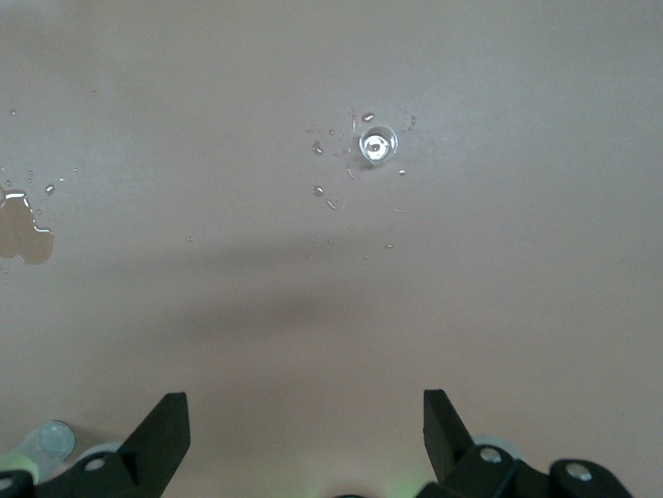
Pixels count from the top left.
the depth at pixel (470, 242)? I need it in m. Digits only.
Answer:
0.611
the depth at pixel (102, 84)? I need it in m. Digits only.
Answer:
0.595
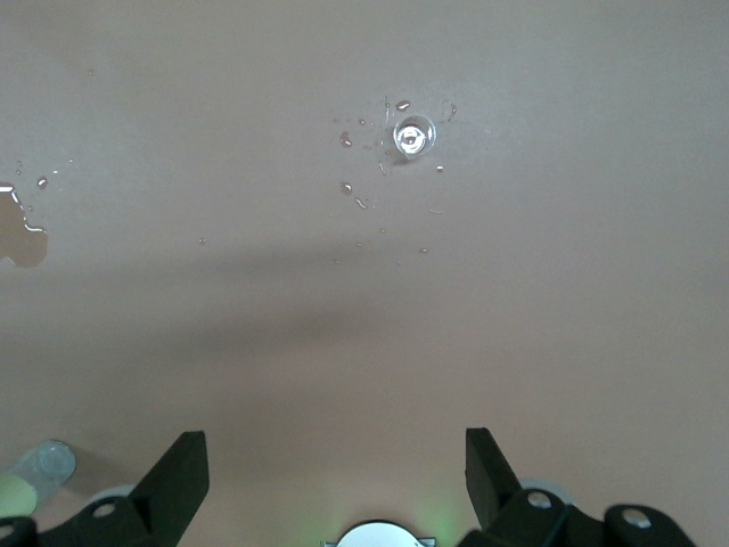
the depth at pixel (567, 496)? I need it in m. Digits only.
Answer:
0.693
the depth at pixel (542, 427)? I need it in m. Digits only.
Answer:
0.669
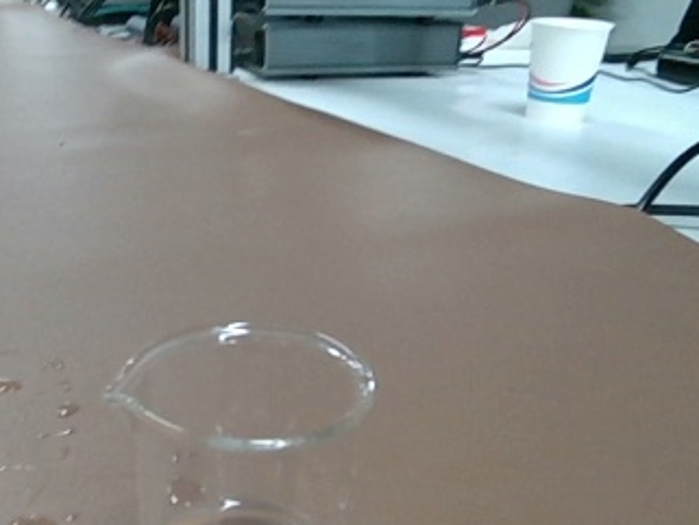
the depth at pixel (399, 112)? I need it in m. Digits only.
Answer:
0.797
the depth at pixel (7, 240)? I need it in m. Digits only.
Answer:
0.397
